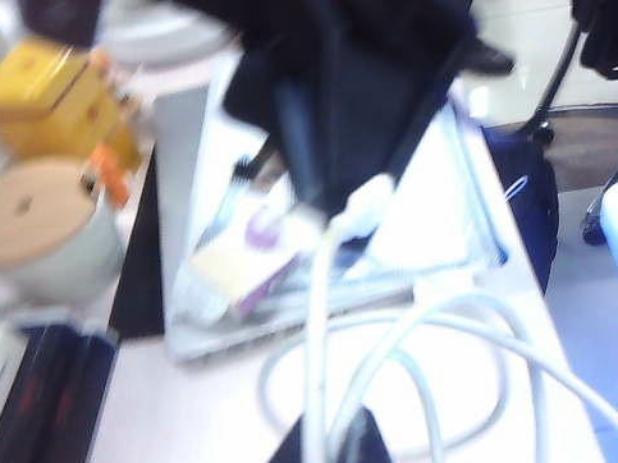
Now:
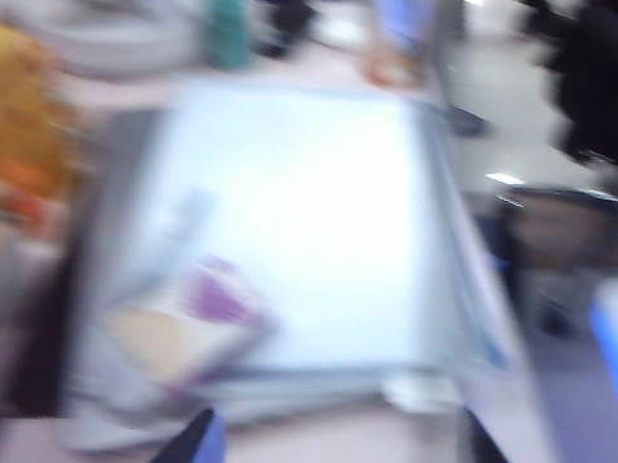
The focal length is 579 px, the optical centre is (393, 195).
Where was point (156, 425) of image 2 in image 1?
[236, 334]
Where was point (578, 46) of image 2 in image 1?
out of view
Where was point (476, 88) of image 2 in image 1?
[501, 16]
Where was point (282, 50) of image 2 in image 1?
hidden
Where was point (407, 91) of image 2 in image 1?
hidden
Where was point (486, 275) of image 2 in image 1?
[495, 191]
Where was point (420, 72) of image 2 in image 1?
hidden
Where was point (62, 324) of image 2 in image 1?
[152, 273]
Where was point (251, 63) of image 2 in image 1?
hidden
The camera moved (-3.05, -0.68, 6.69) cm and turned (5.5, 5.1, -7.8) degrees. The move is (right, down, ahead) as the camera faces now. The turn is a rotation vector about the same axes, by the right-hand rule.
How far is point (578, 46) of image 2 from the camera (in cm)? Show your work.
Match in image 1: out of view, so can't triangulate
Estimated depth ≈ 111.0 cm
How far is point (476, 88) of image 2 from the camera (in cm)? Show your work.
Match in image 1: (501, 16)
Lens distortion: small
Corrected for the turn = (501, 16) rotated by (-5.5, -5.1, 7.8) degrees = (465, 89)
Shift in x = 465 - 476 = -11 px
Pixels from centre = 465 - 393 = 72 px
Depth = (focal length × move right - pixels from centre × move ahead) / shift = (579 × (-3.05) - 72 × 6.69) / (-11) = (-1765.95 - 481.68) / (-11) = -2247.63 / (-11) = 204.3 cm
